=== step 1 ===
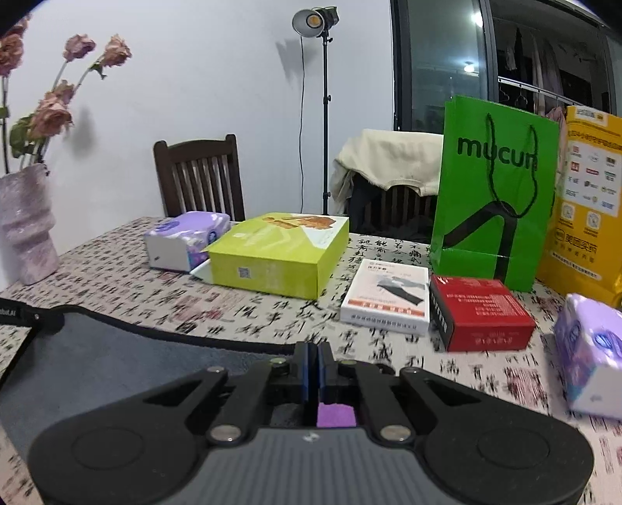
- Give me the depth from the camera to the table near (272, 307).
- about 12.8 inches
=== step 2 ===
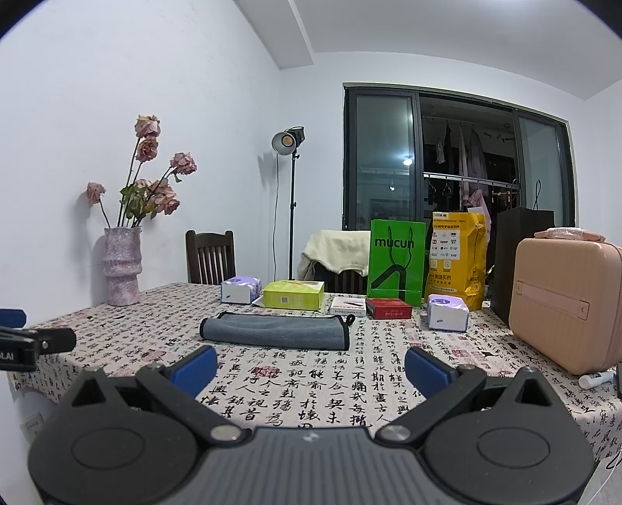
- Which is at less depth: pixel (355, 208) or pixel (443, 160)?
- pixel (355, 208)
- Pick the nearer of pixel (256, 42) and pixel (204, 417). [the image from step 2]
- pixel (204, 417)
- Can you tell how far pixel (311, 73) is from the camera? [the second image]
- about 81.1 inches
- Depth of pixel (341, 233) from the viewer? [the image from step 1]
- about 17.1 inches
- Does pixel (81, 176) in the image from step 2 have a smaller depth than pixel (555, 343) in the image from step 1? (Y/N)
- N
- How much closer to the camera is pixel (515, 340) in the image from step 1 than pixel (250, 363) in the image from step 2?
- 8.1 inches
